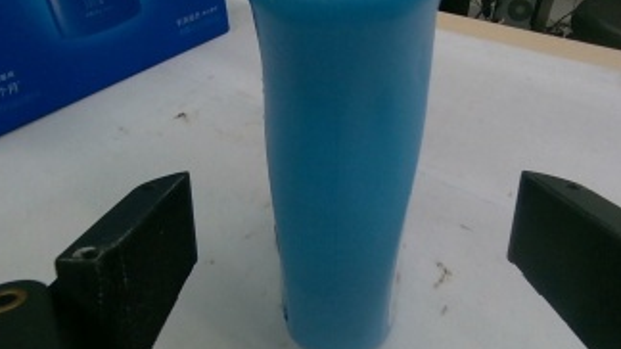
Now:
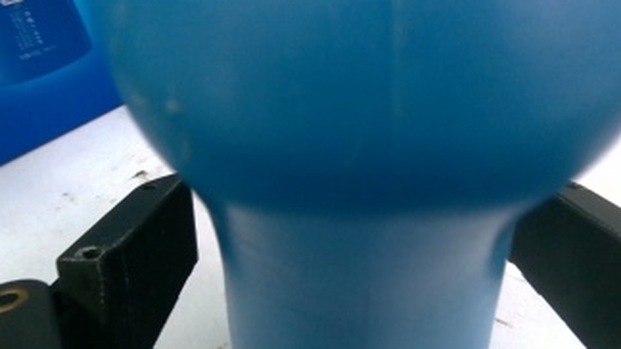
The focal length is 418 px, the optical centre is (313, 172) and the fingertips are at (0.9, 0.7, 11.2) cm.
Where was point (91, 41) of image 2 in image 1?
[140, 3]
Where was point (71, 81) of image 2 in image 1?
[125, 37]
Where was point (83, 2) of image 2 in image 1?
out of view
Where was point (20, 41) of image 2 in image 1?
[86, 1]
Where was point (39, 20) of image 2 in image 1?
out of view
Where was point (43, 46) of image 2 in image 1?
[103, 6]
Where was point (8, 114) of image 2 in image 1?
[75, 62]
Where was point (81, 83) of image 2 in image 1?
[132, 39]
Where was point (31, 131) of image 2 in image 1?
[92, 78]
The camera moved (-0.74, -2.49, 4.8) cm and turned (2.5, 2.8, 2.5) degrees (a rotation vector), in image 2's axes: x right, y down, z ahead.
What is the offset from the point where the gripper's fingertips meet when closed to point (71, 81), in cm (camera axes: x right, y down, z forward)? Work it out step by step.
In image 1: (125, 37)
Lens distortion: small
With the camera's turn undone = (125, 37) rotated by (-2.5, -2.8, -2.5) degrees = (97, 63)
Parallax in x = 97 − 71 = 26 px
Pixels from centre = 97 − 313 = -216 px
Depth = (focal length × move right − pixels from centre × move ahead) / parallax = (418 × (-0.74) − (-216) × 4.8) / 26 = (-309.32 − (-1036.8)) / 26 = 727.48 / 26 = 28.0 cm
Right of the camera ≈ -16.3 cm
Down from the camera ≈ -6.2 cm
Offset = (right, down, depth) − fingertips = (-16.3, -6.2, 28.0) − (0.9, 0.7, 11.2) = (-17.2, -6.9, 16.8) cm
If I closed now, would that point be between the fingertips? no
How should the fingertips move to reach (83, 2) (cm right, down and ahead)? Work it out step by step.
In image 1: out of view, so can't triangulate
Estimated depth ≈ 27.1 cm
Right of the camera ≈ -15.1 cm
Down from the camera ≈ -11.1 cm
Offset = (right, down, depth) − fingertips = (-15.1, -11.1, 27.1) − (0.9, 0.7, 11.2) = (-16.0, -11.8, 15.9) cm
If I closed now, would that point be between the fingertips? no
